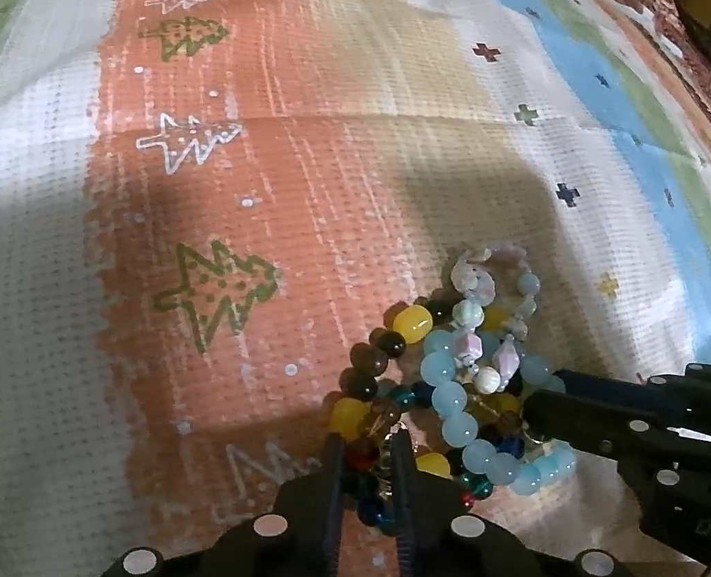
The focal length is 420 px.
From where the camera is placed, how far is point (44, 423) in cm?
9.9

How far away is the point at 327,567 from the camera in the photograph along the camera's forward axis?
0.065 metres

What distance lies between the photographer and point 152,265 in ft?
0.429

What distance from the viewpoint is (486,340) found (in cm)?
14.9

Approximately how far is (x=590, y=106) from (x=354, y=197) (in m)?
0.232

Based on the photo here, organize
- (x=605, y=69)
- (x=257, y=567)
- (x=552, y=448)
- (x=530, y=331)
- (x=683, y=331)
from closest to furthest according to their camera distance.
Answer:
1. (x=257, y=567)
2. (x=552, y=448)
3. (x=530, y=331)
4. (x=683, y=331)
5. (x=605, y=69)

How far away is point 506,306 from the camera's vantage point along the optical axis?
0.169 m

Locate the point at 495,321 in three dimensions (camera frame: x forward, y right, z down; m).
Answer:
(0.160, 0.055, 0.012)

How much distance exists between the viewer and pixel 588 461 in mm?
152

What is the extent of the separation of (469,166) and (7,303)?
0.203 metres

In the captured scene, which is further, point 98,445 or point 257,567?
point 98,445

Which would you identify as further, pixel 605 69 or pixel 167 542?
pixel 605 69

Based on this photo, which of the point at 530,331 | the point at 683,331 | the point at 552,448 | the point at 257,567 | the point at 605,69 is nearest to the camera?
the point at 257,567

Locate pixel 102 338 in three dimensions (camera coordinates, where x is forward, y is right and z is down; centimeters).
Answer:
(11.6, -8.0, 1.3)

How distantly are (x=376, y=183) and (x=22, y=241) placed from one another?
14.1 centimetres

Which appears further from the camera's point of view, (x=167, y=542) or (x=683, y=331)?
(x=683, y=331)

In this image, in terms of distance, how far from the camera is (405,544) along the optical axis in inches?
2.73

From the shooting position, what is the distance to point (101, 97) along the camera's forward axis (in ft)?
0.474

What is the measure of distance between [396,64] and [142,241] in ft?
0.537

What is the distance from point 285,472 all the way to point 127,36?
0.205 metres

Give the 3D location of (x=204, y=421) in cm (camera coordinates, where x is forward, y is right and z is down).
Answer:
(11.6, -4.5, 3.9)

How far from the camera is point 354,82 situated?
19.6cm

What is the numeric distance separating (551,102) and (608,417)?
0.221m
